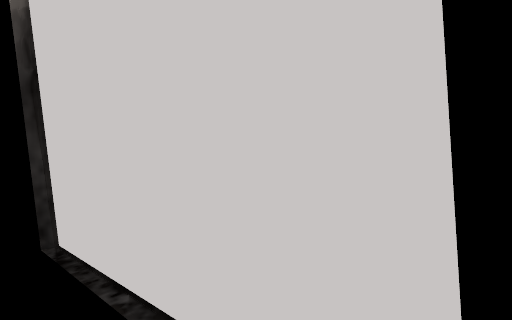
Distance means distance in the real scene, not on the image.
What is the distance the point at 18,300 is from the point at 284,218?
2518mm

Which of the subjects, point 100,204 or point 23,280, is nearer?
point 100,204

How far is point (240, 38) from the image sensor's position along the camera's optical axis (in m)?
0.466

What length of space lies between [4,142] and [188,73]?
73.58 inches

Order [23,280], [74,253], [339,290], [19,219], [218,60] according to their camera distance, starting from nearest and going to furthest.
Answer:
[339,290]
[218,60]
[74,253]
[19,219]
[23,280]

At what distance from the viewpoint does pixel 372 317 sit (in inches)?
14.17

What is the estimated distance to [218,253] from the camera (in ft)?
1.836

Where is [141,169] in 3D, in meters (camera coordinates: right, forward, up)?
(-0.279, 0.745, -0.023)

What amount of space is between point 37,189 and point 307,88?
1443 mm

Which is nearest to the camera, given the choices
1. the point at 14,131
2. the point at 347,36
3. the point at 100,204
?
the point at 347,36

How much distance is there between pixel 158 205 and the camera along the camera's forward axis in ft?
2.305

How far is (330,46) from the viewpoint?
0.363m

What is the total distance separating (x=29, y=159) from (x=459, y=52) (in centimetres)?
160.9

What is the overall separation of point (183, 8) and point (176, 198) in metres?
0.370

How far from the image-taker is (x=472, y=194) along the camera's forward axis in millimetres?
221

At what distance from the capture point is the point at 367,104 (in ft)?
1.113

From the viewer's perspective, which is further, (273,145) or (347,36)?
(273,145)

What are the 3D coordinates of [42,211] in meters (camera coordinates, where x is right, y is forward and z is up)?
(-0.960, 1.376, -0.232)

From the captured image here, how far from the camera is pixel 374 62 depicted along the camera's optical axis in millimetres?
329

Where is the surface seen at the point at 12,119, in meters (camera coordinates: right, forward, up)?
(-1.237, 1.554, 0.206)

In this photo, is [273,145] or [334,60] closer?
[334,60]

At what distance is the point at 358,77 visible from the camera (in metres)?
0.343

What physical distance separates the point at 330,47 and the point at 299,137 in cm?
11.7
